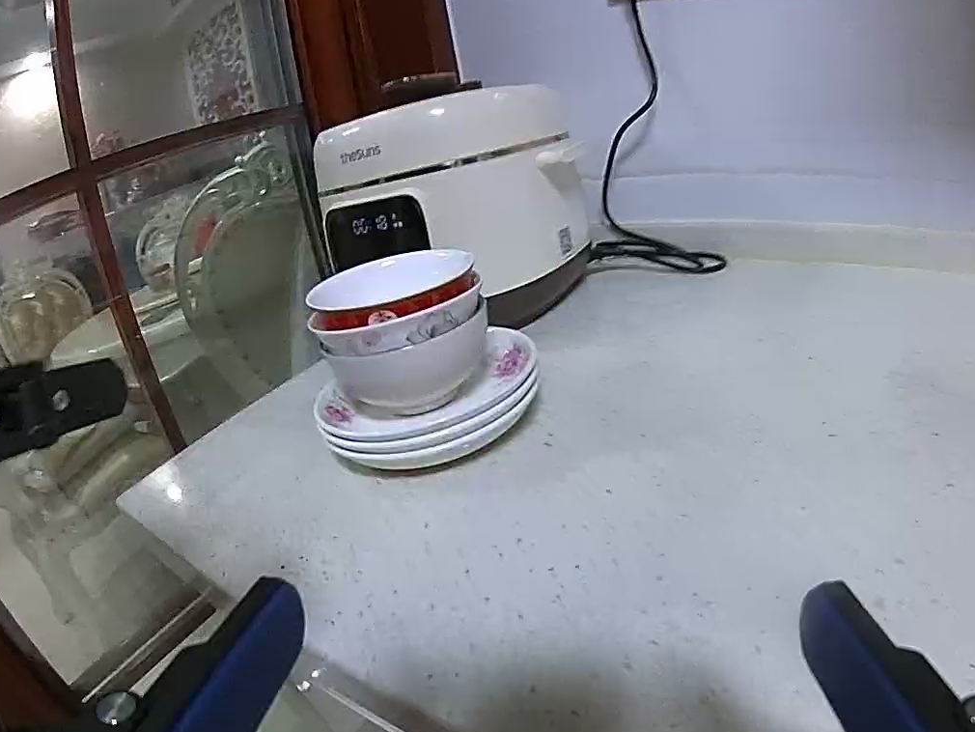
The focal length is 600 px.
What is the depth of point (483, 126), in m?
0.425
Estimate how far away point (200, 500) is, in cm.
31.7
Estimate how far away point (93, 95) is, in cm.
38.2
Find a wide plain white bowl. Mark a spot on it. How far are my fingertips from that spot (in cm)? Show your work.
Where the fingertips would meet: at (556, 585), depth: about 12.9 cm
Wide plain white bowl: at (402, 380), depth: about 30.7 cm
Ahead = object depth - fingertip depth = 30.7 - 12.9 = 17.8 cm
Right of the fingertips: about -8.0 cm
Down from the fingertips: about -5.8 cm
Distance = sqrt(ahead^2 + right^2 + down^2) = sqrt(17.8^2 + (-8.0)^2 + (-5.8)^2) = 20.4 cm
